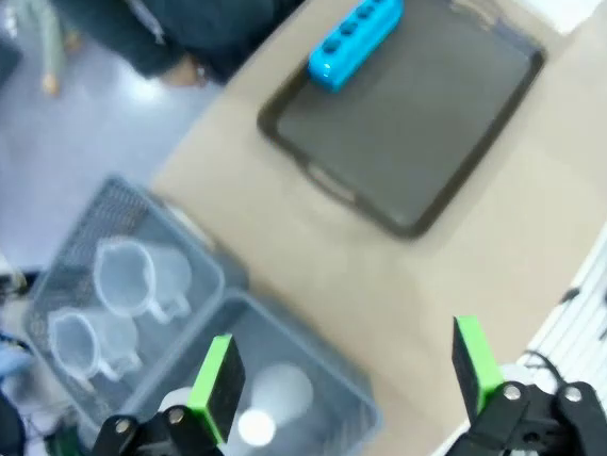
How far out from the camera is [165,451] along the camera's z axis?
8.7 centimetres

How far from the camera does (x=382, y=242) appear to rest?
0.515 meters

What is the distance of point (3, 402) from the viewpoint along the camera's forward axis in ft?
3.861

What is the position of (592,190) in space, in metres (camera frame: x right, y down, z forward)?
(0.433, -0.057, 0.464)

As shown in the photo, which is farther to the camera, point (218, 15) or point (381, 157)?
point (218, 15)

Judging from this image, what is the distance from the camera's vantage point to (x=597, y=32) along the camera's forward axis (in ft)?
1.569

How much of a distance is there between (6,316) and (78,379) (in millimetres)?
1846

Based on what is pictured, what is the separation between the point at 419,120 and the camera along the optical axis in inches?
20.37

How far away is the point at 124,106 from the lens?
5.505 ft

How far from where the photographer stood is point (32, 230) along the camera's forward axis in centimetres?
171.4

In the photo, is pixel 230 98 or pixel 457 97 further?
pixel 230 98

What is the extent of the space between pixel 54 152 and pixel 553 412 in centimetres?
221.1

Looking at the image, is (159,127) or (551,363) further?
(159,127)

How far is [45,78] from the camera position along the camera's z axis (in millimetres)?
1726

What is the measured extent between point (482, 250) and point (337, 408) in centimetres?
29.5

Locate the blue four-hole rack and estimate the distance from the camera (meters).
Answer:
(356, 36), 0.489 meters

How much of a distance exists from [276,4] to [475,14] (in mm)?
351

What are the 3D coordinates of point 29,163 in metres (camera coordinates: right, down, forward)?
(-1.548, -0.362, 1.778)
